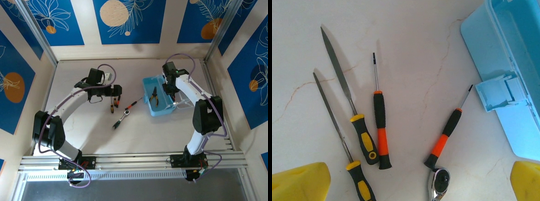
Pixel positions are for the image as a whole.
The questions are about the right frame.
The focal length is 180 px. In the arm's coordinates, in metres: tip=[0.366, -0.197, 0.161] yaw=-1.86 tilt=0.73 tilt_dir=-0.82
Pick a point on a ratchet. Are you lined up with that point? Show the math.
Ratchet: pixel (437, 184)
Where the gripper would land if it went straight down: (374, 151)
Gap right in the picture ≈ 0.080 m
Gap up in the picture ≈ -0.045 m
Picture right, in the arm's axes = (cos(yaw), sin(yaw)) = (cos(-1.86), sin(-1.86)) = (-0.285, -0.958)
Picture up, in the arm's axes = (-sin(yaw), cos(yaw)) = (0.958, -0.285)
Move = gap right · picture right + gap up · picture up = 0.080 · (-0.285, -0.958) + (-0.045) · (0.958, -0.285) = (-0.066, -0.064) m
Target = tip + move = (0.366, -0.197) + (-0.066, -0.064) = (0.300, -0.261) m
Distance to move = √((-0.066)² + (-0.064)²) = 0.092 m
Lined up (within 0.02 m)? 0.092 ≥ 0.02, so no
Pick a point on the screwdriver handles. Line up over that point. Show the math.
Screwdriver handles: pixel (381, 132)
Where the gripper would land if it went straight down: (374, 151)
Gap right in the picture ≈ 0.009 m
Gap up in the picture ≈ 0.022 m
Picture right, in the arm's axes = (cos(yaw), sin(yaw)) = (cos(-1.86), sin(-1.86)) = (-0.285, -0.958)
Picture up, in the arm's axes = (-sin(yaw), cos(yaw)) = (0.958, -0.285)
Move = gap right · picture right + gap up · picture up = 0.009 · (-0.285, -0.958) + 0.022 · (0.958, -0.285) = (0.019, -0.015) m
Target = tip + move = (0.366, -0.197) + (0.019, -0.015) = (0.385, -0.212) m
Distance to move = √(0.019² + (-0.015)²) = 0.024 m
Lined up before moving (within 0.02 m)? 0.024 ≥ 0.02, so no
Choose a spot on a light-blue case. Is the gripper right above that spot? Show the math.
Light-blue case: pixel (485, 49)
Where the gripper would land if it went straight down: (374, 151)
Gap right in the picture ≈ 0.153 m
Gap up in the picture ≈ 0.139 m
Picture right, in the arm's axes = (cos(yaw), sin(yaw)) = (cos(-1.86), sin(-1.86)) = (-0.285, -0.958)
Picture up, in the arm's axes = (-sin(yaw), cos(yaw)) = (0.958, -0.285)
Move = gap right · picture right + gap up · picture up = 0.153 · (-0.285, -0.958) + 0.139 · (0.958, -0.285) = (0.090, -0.186) m
Target = tip + move = (0.366, -0.197) + (0.090, -0.186) = (0.456, -0.383) m
Distance to move = √(0.090² + (-0.186)²) = 0.207 m
Lined up (within 0.02 m)? 0.207 ≥ 0.02, so no
